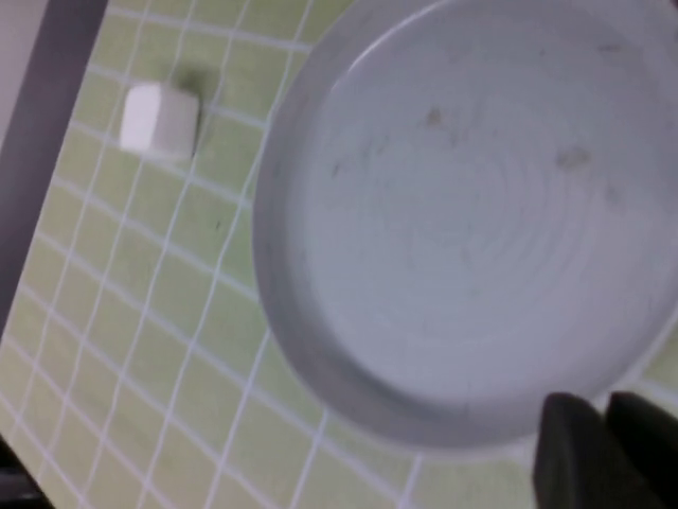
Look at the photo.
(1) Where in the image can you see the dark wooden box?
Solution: No dark wooden box in view.
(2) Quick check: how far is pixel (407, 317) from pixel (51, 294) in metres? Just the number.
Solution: 0.271
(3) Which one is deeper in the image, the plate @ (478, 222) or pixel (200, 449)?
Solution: pixel (200, 449)
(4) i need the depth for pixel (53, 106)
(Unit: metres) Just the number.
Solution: 0.559
